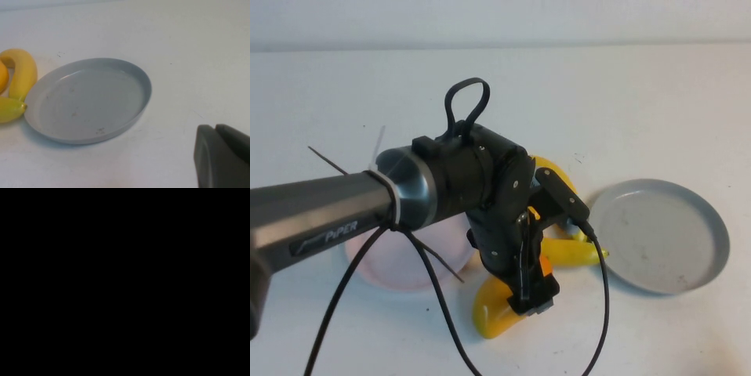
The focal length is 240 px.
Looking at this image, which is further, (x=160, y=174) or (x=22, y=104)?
(x=22, y=104)

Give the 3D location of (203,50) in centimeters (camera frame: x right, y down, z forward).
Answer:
(14.9, -9.1, 44.8)

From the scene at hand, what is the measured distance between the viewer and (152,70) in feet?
1.354

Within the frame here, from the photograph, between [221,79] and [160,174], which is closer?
[160,174]

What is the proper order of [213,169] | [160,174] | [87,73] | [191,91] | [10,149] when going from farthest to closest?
[87,73] → [191,91] → [10,149] → [160,174] → [213,169]

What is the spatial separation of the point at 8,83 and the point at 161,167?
0.999 feet

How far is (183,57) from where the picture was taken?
43.8 centimetres

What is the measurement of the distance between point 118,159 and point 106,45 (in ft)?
0.958

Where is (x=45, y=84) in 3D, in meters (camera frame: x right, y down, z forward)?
(-0.127, -0.024, 0.385)

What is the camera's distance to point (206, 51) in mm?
445

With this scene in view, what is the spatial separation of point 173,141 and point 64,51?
31.7 cm

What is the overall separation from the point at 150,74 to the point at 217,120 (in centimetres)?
14.1

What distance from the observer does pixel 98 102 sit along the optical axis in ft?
1.171

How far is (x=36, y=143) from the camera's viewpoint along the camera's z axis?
1.020 feet

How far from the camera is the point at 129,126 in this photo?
1.023 ft

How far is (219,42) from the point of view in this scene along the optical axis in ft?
1.524

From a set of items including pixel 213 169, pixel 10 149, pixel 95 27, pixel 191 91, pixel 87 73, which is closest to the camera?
pixel 213 169

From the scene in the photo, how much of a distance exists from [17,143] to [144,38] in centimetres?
32.8

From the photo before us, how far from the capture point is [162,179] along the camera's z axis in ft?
0.833

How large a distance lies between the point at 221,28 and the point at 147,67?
8.25 inches

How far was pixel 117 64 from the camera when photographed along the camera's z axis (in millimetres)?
416

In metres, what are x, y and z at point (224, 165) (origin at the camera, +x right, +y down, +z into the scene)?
(0.033, 0.022, 0.078)

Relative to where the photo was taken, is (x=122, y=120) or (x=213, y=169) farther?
(x=122, y=120)
